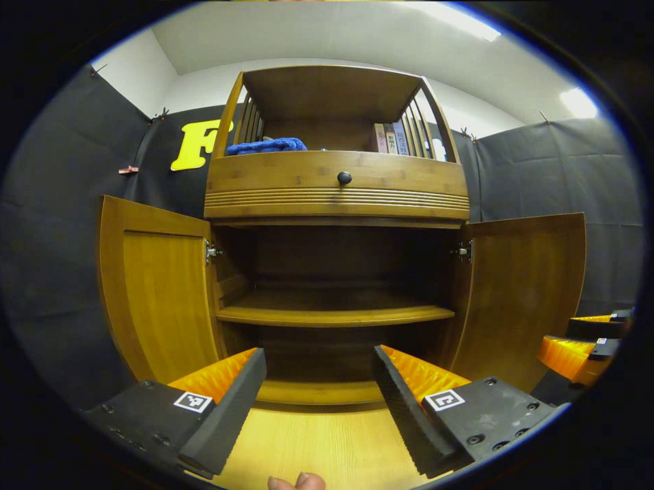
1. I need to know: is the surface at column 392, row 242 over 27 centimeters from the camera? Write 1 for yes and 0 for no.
1
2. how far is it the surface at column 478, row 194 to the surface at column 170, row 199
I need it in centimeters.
roughly 68.4 centimeters
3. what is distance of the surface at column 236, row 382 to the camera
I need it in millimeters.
roughly 79 millimeters
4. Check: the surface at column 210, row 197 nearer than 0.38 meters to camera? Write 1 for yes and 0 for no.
1
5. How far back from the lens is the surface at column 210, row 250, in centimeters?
roughly 16.7 centimeters
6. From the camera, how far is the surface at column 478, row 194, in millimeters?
roughly 414 millimeters
